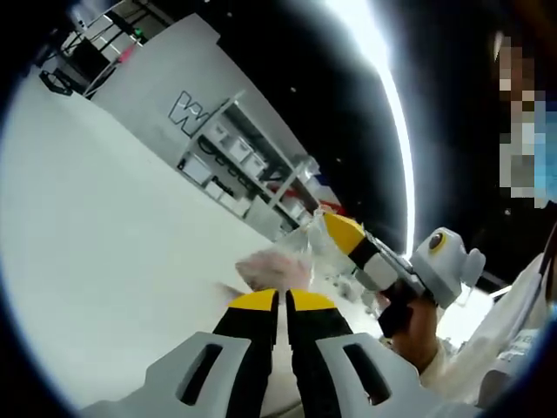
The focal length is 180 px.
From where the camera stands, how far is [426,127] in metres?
1.732

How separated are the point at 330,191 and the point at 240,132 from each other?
2461 millimetres

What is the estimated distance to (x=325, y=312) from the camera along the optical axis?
77mm

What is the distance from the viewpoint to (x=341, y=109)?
2.484m

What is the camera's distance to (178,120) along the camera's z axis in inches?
81.35

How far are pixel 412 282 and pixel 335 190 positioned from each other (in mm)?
4253

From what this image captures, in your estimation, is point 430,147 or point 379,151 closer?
point 430,147

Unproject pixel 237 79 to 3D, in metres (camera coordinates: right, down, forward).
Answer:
(-0.721, -2.091, 2.354)

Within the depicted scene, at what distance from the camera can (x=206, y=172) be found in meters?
2.300

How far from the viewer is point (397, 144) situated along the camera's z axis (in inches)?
92.32

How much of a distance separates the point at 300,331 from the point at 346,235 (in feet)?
0.477

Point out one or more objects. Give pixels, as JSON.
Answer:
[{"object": "resealable bag", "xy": [280, 266]}]

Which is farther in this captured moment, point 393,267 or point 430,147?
point 430,147

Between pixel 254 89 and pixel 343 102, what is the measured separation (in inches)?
57.54

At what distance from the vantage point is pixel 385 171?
2.967 m

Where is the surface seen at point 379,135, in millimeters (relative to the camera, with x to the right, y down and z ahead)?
(1537, -1174, 2434)

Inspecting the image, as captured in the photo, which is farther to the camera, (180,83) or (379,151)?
(379,151)

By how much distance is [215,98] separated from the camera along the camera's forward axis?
227.1cm
